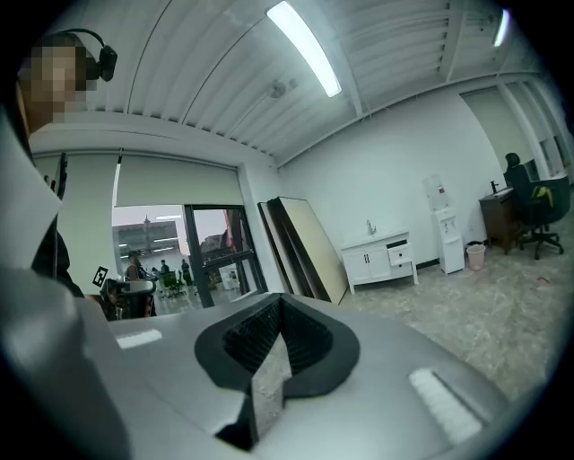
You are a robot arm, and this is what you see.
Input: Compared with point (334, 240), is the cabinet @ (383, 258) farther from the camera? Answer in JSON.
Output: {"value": false}
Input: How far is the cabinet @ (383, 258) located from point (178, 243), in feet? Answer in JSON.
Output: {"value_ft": 9.0}
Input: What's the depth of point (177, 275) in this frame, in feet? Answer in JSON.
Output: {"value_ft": 4.5}
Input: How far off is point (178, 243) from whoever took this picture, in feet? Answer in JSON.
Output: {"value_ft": 4.8}
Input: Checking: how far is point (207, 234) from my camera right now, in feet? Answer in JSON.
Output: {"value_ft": 5.7}
